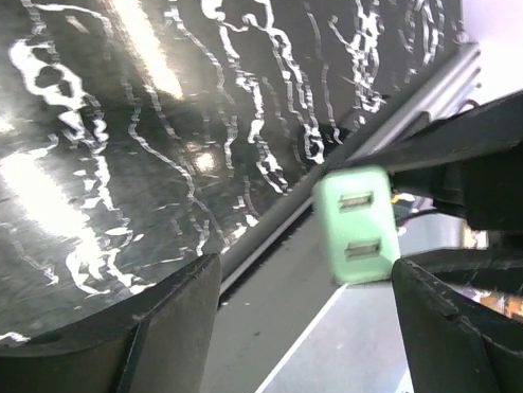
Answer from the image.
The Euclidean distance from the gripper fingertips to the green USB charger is 27 mm.
